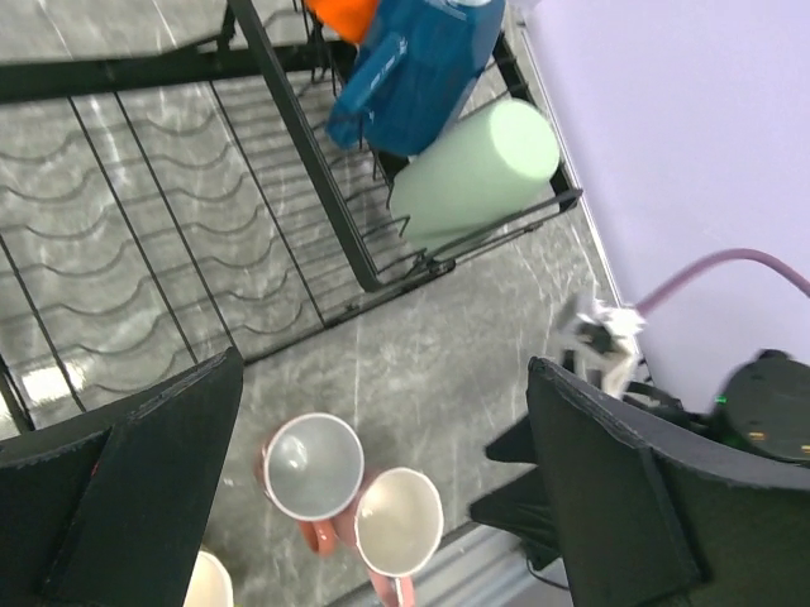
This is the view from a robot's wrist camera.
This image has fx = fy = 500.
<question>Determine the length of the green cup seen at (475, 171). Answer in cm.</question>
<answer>11.4</answer>
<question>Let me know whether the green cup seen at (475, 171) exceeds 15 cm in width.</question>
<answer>No</answer>
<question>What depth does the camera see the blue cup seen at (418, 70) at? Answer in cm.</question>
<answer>28.8</answer>
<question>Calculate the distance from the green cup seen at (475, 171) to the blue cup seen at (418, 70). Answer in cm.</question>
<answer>6.8</answer>
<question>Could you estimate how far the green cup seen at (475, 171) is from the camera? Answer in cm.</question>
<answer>28.6</answer>
